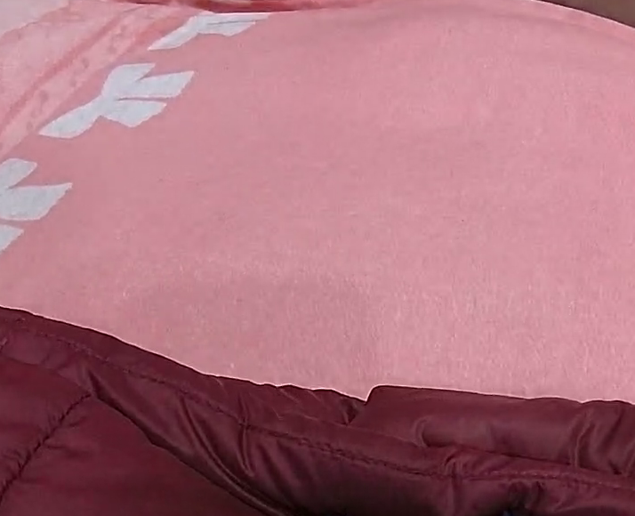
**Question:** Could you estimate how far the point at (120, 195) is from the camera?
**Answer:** ~27.8 centimetres.

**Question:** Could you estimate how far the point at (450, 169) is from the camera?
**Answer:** ~27.0 centimetres.

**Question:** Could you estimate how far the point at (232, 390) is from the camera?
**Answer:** ~12.5 centimetres.

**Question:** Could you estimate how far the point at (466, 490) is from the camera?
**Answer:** ~10.3 centimetres.

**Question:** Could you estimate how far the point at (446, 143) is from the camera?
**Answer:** ~29.1 centimetres.

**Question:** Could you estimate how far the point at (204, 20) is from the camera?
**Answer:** ~49.4 centimetres.

